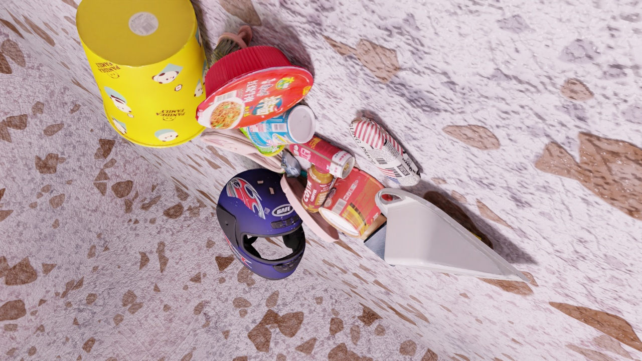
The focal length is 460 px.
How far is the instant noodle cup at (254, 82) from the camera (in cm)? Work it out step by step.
Opposite edges: (195, 117), (311, 74)
True size ≈ 19.6 cm
Size in pixels = sqrt((311 - 195)^2 + (117 - 74)^2) = 124 px
Depth = focal length * true size / size in pixels = 460 * 19.6 / 124 = 72.7 cm
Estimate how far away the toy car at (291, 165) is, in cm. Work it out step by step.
Opposite edges: (282, 151), (299, 175)
True size ≈ 7.5 cm
Size in pixels = sqrt((299 - 282)^2 + (175 - 151)^2) = 29 px
Depth = focal length * true size / size in pixels = 460 * 7.5 / 29 = 119.0 cm
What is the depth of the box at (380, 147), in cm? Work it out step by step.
Opposite edges: (352, 120), (417, 184)
True size ≈ 15.2 cm
Size in pixels = sqrt((417 - 352)^2 + (184 - 120)^2) = 91 px
Depth = focal length * true size / size in pixels = 460 * 15.2 / 91 = 76.8 cm
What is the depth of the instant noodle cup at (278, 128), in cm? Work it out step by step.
Opposite edges: (251, 141), (314, 115)
True size ≈ 13.0 cm
Size in pixels = sqrt((314 - 251)^2 + (141 - 115)^2) = 68 px
Depth = focal length * true size / size in pixels = 460 * 13.0 / 68 = 87.9 cm
